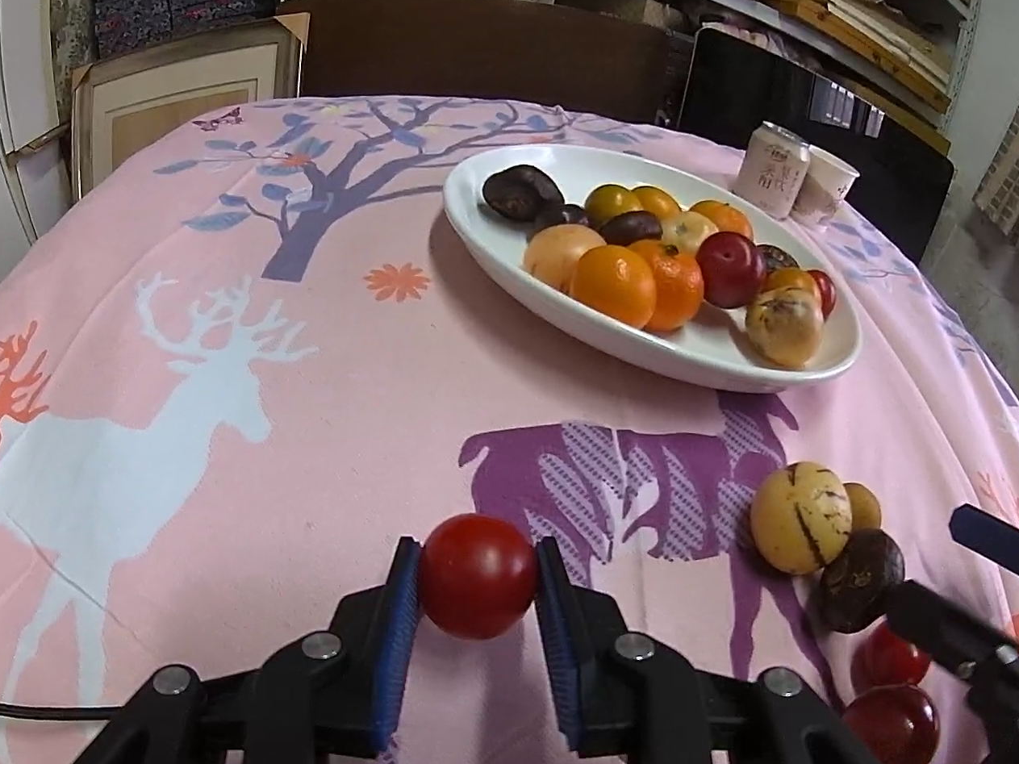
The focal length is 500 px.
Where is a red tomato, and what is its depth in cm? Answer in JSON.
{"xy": [479, 576], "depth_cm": 10.6}
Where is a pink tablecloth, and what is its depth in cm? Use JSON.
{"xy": [322, 401], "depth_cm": 18.5}
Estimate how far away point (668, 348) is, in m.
0.17
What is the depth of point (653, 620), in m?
0.14
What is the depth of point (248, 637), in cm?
12.4
